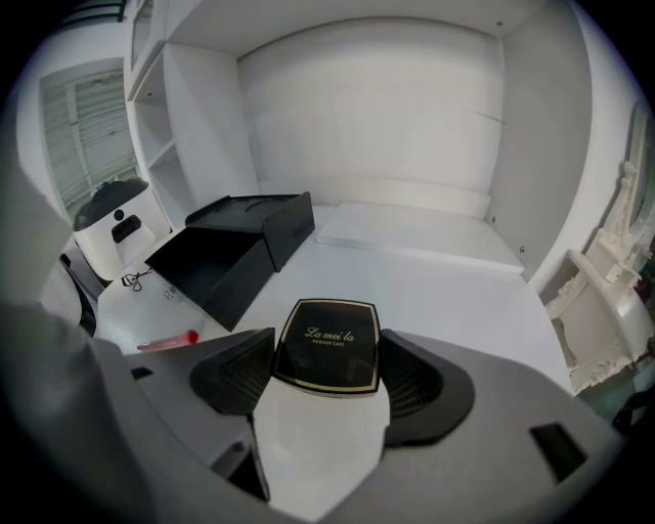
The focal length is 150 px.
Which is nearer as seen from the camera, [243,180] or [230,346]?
[230,346]

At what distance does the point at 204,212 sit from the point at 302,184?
0.279m

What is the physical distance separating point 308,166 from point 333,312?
16.46 inches

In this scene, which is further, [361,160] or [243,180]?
[243,180]

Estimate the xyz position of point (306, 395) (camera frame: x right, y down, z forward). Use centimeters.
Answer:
(-1.8, 12.0, 10.7)

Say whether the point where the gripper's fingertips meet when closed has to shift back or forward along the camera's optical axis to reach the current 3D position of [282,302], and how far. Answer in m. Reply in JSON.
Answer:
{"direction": "forward", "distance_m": 0.080}

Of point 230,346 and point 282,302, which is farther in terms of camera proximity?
point 282,302

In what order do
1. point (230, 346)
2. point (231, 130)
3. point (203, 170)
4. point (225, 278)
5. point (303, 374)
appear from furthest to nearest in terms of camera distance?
point (231, 130), point (203, 170), point (225, 278), point (303, 374), point (230, 346)

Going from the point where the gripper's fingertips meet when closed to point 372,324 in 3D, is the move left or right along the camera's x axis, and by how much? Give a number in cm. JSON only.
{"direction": "right", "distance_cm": 4.1}

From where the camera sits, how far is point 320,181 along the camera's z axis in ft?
1.368

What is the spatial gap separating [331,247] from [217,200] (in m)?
0.314

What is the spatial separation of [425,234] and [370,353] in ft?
0.828

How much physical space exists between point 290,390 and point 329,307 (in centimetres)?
8.6

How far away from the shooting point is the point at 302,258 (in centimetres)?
25.3

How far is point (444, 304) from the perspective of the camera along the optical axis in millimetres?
161

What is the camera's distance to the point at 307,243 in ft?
0.951

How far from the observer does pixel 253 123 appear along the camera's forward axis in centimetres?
35.6

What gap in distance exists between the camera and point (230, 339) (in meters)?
0.075

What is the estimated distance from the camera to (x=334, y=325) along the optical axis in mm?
108

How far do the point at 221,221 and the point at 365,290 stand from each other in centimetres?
26.5

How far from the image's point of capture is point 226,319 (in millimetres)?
149

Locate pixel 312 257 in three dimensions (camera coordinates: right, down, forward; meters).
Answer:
(-0.024, 0.001, 0.254)

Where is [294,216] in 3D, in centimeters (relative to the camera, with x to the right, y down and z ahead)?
(-5.5, -6.7, 25.1)

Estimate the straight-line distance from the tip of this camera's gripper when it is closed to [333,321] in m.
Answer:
0.013

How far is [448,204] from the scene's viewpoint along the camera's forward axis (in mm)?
329

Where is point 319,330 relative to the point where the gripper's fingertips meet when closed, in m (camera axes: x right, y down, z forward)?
(0.002, 0.001, 0.000)

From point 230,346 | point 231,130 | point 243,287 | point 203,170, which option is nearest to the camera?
point 230,346
